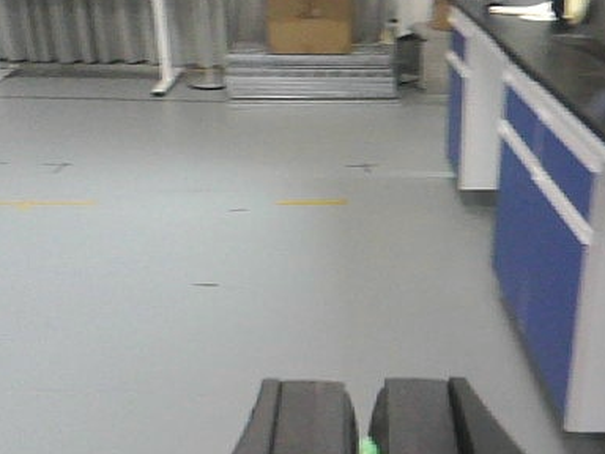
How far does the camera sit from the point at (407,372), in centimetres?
192.4 cm.
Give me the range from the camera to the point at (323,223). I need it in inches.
Maybe 110.2 in.
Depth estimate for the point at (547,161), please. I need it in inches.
65.8 in, roughly.
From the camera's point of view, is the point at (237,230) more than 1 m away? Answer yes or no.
yes
